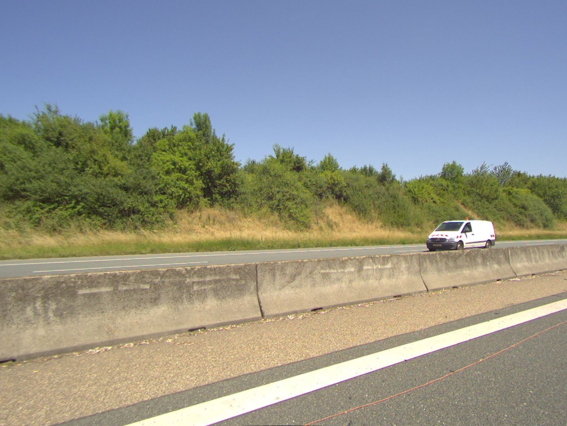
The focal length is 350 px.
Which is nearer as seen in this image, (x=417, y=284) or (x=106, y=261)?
(x=417, y=284)

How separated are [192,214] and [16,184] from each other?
11309 millimetres

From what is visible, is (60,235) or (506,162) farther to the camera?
(506,162)

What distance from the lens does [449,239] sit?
70.1ft

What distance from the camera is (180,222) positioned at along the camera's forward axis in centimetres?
2610

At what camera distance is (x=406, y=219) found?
39.7m

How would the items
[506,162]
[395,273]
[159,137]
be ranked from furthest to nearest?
[506,162], [159,137], [395,273]

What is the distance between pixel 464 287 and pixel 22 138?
93.4ft

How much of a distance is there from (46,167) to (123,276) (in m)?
17.2

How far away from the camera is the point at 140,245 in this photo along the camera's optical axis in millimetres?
20065

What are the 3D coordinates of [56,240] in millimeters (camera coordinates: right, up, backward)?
(-12943, -1529, -20000)

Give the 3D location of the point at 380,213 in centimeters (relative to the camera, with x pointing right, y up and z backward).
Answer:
(1110, -6, -3970)

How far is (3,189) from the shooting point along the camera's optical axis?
2142cm

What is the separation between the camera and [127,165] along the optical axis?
2646cm

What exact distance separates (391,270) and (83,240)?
18040 mm

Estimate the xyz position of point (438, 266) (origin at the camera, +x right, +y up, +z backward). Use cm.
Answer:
(353, -117, -791)

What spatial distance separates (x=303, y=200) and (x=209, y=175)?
9.14 meters

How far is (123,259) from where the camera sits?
48.2 ft

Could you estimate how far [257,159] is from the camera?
36.0 meters

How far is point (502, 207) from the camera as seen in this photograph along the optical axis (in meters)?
56.4

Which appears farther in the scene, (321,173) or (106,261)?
(321,173)

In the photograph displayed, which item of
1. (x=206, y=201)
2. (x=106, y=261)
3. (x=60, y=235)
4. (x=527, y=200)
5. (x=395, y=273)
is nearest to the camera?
(x=395, y=273)

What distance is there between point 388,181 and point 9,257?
38750 millimetres
